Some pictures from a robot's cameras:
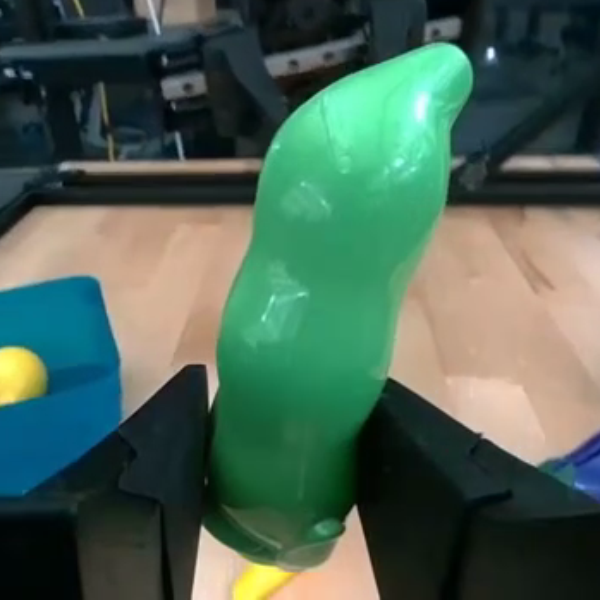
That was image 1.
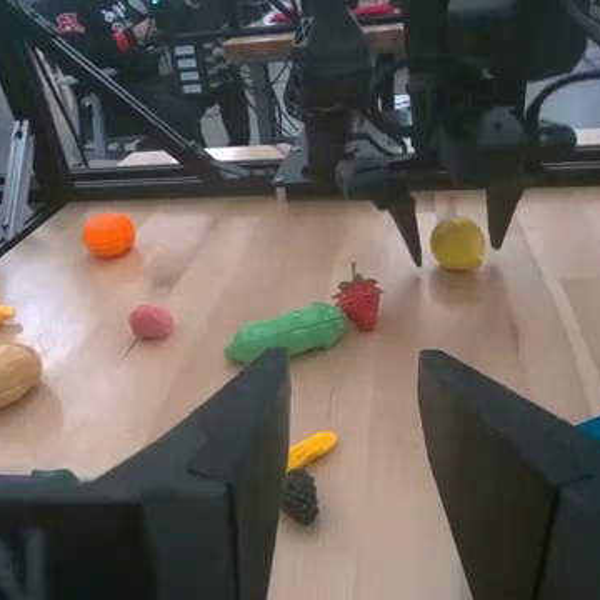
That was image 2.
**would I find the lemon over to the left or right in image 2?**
right

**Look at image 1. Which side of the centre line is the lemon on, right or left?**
left

